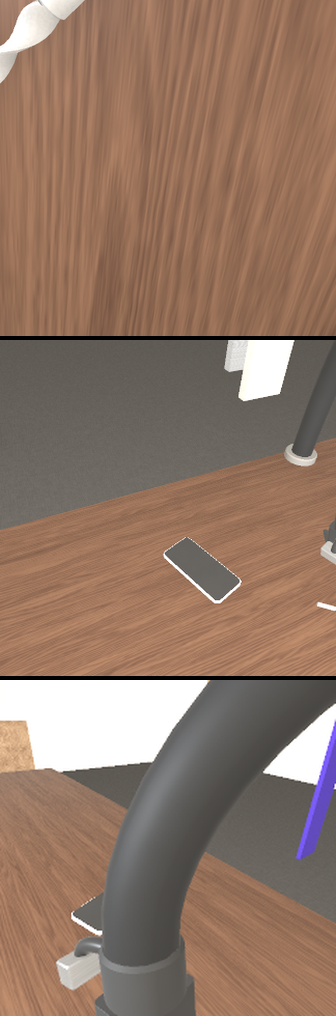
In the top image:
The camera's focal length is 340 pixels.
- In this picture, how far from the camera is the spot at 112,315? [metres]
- 0.127 m
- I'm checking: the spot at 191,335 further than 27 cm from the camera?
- no
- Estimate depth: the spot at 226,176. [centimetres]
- 10.1 cm
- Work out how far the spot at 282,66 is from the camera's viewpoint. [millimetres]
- 88 mm
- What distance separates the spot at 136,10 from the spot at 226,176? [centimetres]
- 5.2 cm
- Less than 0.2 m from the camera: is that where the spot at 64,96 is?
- yes
